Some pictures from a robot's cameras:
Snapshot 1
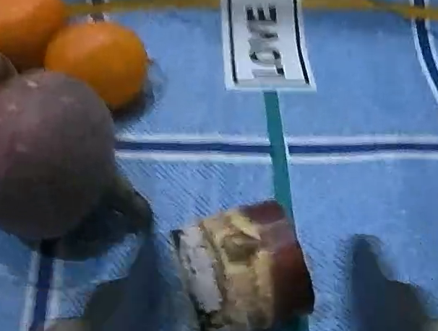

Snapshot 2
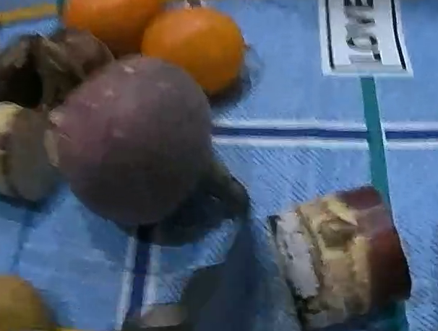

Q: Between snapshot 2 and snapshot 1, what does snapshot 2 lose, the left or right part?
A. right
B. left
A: A.
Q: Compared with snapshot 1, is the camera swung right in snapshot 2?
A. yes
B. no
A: B.
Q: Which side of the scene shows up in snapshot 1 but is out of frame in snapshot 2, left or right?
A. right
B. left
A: A.
